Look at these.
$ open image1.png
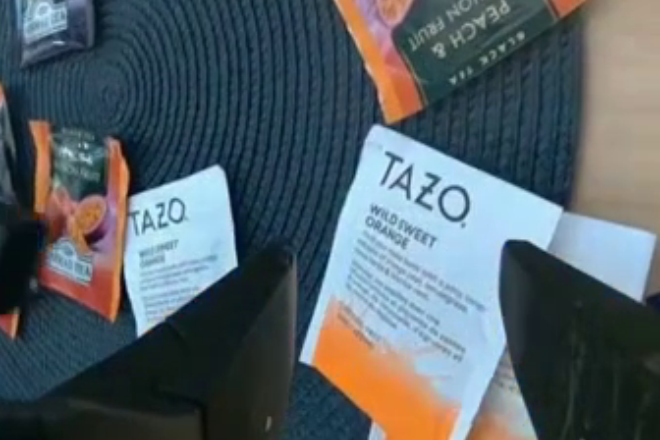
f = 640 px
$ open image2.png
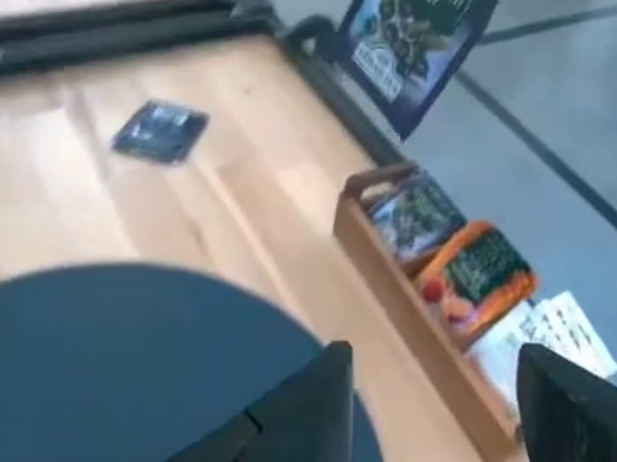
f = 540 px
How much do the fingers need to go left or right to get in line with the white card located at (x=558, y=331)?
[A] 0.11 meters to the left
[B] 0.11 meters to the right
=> [B]
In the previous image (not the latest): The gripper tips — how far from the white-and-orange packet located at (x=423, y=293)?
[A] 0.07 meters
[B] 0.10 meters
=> [A]
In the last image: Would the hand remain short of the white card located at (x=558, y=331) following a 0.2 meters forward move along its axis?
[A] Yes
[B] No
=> [A]
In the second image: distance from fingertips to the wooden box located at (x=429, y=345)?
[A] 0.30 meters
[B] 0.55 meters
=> [A]
